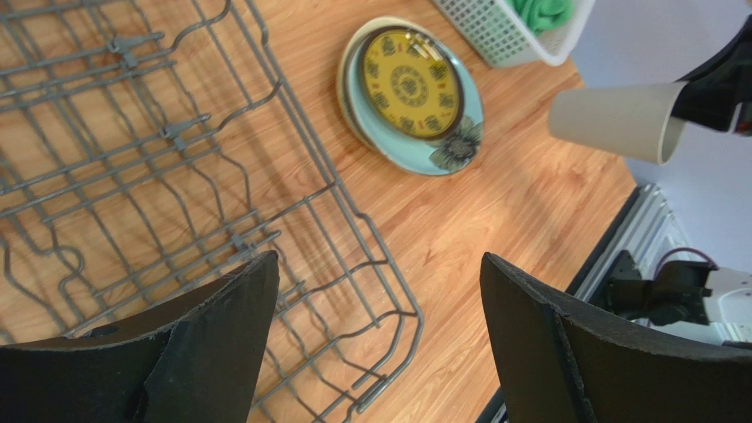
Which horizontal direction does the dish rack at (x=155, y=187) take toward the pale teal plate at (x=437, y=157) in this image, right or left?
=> Right.
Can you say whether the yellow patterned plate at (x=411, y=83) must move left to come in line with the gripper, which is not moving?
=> Yep.
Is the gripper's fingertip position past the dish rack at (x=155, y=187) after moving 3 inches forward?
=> Nope.
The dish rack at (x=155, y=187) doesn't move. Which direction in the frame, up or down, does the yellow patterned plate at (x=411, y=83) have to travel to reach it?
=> Down.
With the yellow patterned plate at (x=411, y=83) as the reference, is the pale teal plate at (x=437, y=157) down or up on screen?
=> Down.
